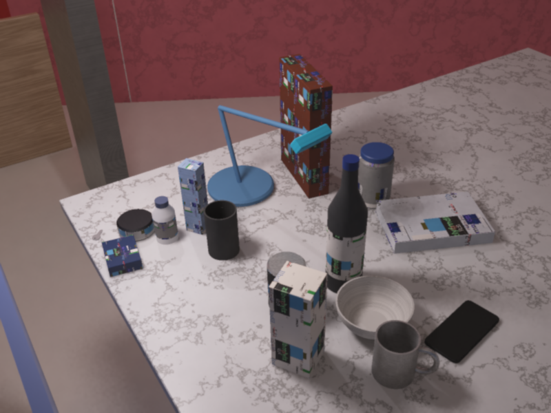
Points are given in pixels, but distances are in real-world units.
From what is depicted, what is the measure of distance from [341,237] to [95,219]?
2.075 feet

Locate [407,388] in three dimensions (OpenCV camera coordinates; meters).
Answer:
(0.227, 0.313, 1.052)

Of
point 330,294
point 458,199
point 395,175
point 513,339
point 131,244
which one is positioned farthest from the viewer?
point 395,175

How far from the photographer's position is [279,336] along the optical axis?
41.06 inches

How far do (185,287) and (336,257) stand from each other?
321 mm

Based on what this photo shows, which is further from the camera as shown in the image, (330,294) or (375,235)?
(375,235)

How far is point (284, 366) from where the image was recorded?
3.562 ft

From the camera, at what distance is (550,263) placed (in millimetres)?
1297

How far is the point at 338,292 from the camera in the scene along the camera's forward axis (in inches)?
45.65

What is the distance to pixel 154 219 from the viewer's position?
133.7 centimetres

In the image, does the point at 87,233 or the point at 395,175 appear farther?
the point at 395,175

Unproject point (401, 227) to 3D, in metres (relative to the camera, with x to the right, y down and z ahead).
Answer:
(0.280, 0.046, 1.353)

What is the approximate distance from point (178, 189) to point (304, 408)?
70.8cm

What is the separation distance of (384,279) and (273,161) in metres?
0.566

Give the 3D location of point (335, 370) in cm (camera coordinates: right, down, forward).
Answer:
(10.6, 29.2, 108.5)

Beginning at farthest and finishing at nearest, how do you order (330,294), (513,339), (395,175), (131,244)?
(395,175) > (131,244) > (330,294) > (513,339)

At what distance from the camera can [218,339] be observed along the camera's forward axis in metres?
1.148

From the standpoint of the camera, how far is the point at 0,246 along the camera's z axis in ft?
8.701

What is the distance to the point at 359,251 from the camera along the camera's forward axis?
1.175 m

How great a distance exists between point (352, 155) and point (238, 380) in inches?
17.58

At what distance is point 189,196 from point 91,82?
1175 mm

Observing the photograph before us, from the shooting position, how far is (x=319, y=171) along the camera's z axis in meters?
1.462
